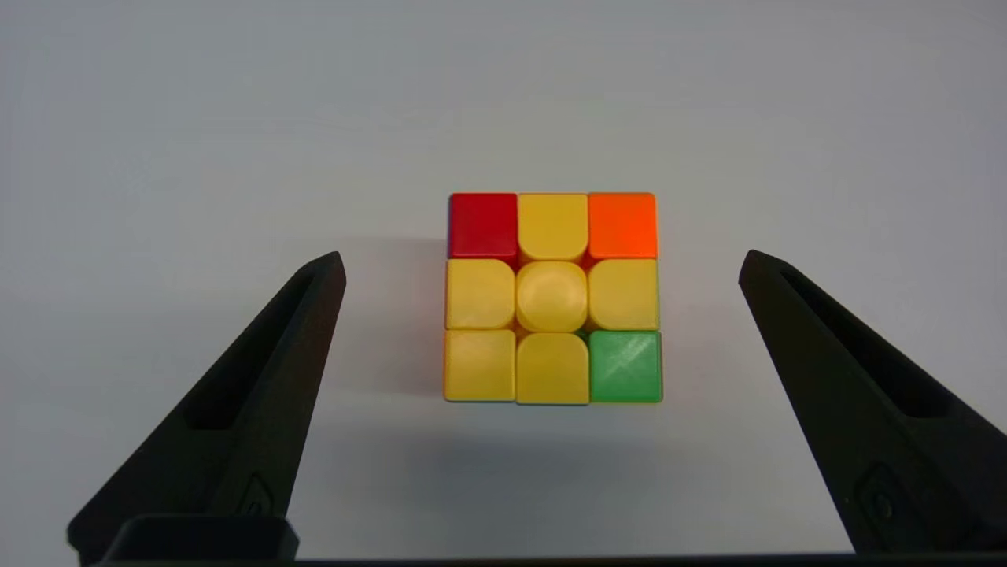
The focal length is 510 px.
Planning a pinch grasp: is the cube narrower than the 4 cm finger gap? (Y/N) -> Y
